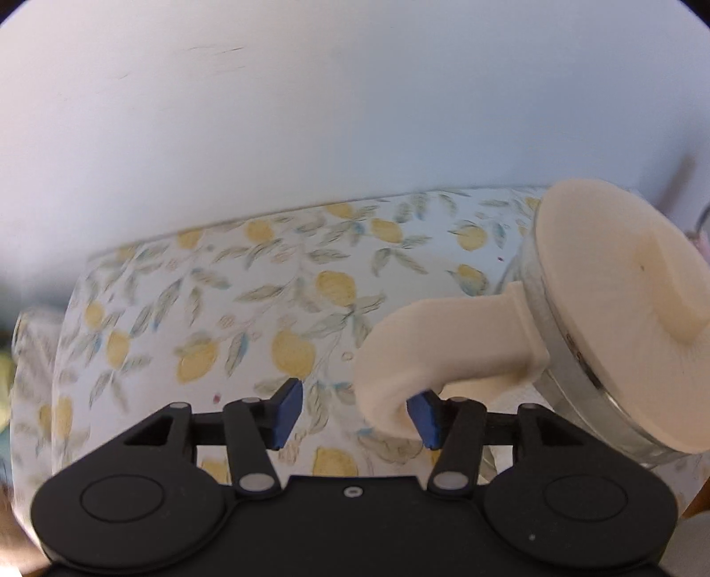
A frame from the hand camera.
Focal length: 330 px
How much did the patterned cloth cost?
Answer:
Can't tell from the photo.
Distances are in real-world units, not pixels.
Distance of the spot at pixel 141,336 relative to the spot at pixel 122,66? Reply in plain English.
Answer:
Straight-line distance, the spot at pixel 122,66 to the spot at pixel 141,336: 10.2 inches.
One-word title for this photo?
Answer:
Lemons
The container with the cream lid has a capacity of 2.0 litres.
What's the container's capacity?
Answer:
2.0 litres
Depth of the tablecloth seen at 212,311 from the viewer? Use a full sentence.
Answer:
The tablecloth seen at 212,311 is at a depth of 11.5 inches.
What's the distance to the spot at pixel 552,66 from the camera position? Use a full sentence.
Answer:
The z-distance from the camera to the spot at pixel 552,66 is 10.7 inches.
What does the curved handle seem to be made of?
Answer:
It seems to be made of smooth, cream-coloured plastic.
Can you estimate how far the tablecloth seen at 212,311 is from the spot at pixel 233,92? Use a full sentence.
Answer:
The spot at pixel 233,92 and the tablecloth seen at 212,311 sit about 8.2 inches from each other.
